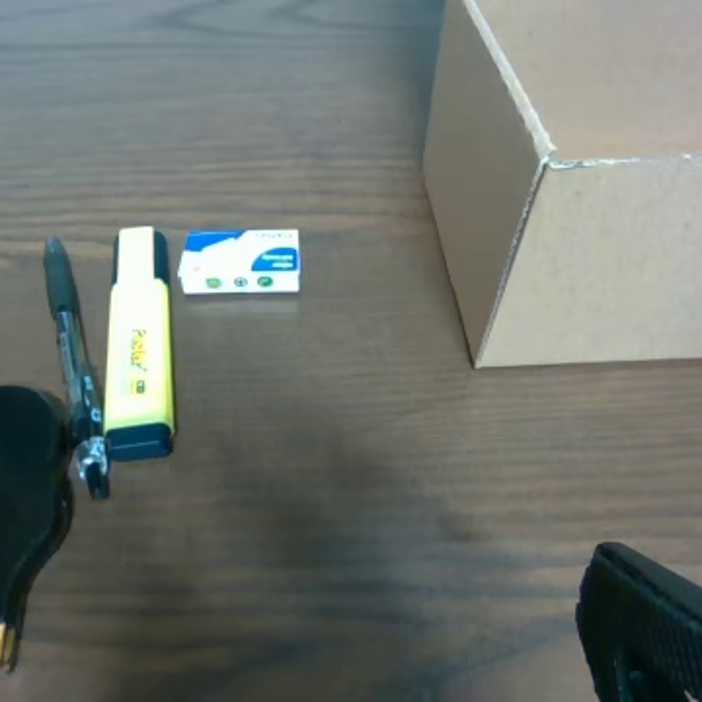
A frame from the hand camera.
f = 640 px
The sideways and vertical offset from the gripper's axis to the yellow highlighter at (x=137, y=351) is 5.7 centimeters to the left and 3.8 centimeters down.
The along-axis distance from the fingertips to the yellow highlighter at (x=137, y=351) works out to 15.3 centimeters.
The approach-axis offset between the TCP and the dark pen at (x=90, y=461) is 11.4 centimeters.
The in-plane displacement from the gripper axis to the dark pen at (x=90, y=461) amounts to 6.8 centimeters to the left and 6.2 centimeters down.
